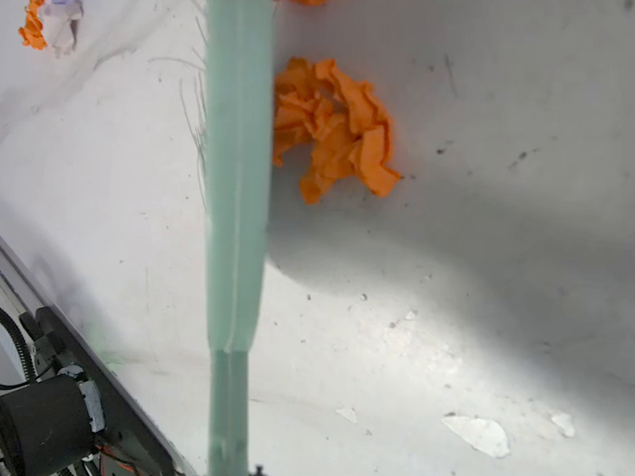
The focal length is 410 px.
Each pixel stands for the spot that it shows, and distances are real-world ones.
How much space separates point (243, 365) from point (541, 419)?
9.4 centimetres

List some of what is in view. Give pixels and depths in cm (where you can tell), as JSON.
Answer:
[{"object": "brush", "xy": [236, 161]}, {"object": "paper scraps", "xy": [336, 122], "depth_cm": 14.4}]

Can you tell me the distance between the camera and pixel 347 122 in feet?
0.472

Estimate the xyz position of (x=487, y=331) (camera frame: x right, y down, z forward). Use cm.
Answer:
(4.8, 2.7, 13.8)

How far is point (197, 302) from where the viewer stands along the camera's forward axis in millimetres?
209

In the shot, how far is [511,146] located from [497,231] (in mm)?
22

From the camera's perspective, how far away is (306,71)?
15.0 centimetres

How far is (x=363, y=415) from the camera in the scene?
0.163 meters

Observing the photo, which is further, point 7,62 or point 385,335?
point 7,62

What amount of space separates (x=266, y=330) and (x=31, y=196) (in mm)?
273

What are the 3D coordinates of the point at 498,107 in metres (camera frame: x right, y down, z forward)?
(0.047, -0.033, 0.131)

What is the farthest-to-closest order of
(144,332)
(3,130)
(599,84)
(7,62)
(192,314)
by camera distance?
1. (3,130)
2. (7,62)
3. (144,332)
4. (192,314)
5. (599,84)

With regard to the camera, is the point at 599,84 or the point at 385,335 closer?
the point at 599,84

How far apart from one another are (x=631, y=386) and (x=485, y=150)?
0.218 feet

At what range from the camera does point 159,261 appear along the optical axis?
0.225 meters

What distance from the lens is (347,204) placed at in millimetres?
158

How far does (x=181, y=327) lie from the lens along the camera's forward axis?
8.68 inches

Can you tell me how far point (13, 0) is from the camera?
0.298 meters
